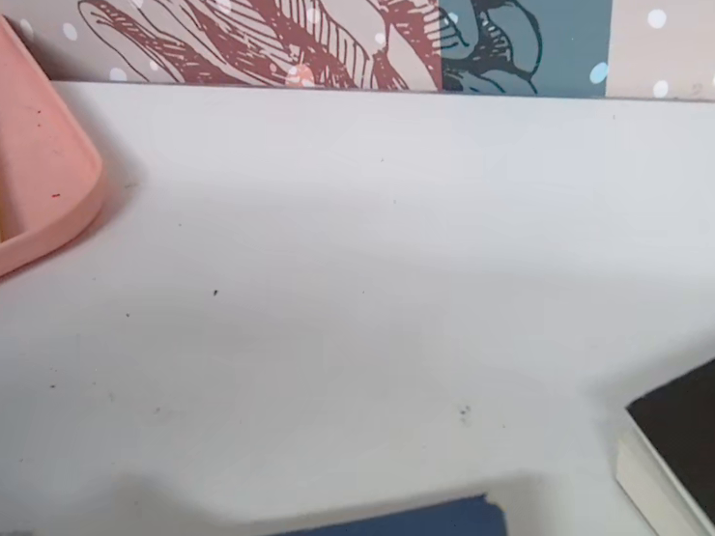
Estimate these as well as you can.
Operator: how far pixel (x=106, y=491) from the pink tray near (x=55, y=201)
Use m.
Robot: 0.131 meters or so.
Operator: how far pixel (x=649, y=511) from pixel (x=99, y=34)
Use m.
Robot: 0.310 meters or so.
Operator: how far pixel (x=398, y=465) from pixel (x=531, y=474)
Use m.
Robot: 0.031 meters or so.
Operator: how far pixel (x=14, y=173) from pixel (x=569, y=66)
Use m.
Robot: 0.227 meters or so.
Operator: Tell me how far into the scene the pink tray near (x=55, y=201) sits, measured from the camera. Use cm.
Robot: Depth: 25.9 centimeters.
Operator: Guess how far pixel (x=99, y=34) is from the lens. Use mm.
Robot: Approximately 330 millimeters.
